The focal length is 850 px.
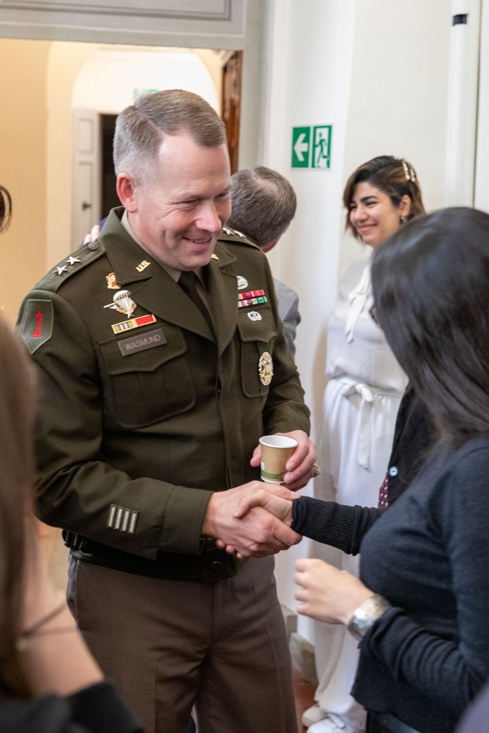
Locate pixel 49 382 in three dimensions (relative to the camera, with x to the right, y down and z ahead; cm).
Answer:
(-38, 3, 165)

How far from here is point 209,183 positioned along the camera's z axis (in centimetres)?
175

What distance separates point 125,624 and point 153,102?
3.59ft

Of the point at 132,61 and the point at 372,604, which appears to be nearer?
the point at 372,604

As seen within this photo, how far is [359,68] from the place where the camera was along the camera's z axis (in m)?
3.11

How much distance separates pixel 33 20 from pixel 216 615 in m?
2.74

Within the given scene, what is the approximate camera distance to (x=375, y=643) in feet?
3.88

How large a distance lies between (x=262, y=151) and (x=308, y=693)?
7.42ft

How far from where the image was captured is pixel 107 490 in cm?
164

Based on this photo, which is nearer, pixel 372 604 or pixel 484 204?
pixel 372 604

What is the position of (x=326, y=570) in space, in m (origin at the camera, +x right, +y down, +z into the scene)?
(0.12, 0.31, 1.30)

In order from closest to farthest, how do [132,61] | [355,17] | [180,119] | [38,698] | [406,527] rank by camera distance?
1. [38,698]
2. [406,527]
3. [180,119]
4. [355,17]
5. [132,61]

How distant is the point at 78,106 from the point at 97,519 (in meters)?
7.97

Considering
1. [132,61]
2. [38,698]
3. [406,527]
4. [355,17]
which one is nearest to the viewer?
[38,698]

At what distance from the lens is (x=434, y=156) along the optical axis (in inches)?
127

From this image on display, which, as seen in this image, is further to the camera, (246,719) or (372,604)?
(246,719)

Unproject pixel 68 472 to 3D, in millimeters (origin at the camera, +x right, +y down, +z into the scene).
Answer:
(-338, 203, 1640)

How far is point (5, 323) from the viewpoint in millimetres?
843

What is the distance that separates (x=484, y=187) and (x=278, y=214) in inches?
30.6

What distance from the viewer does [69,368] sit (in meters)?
1.65

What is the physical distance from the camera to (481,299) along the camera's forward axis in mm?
1156

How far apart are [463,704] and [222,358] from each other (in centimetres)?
92

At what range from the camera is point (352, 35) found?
3.07 metres
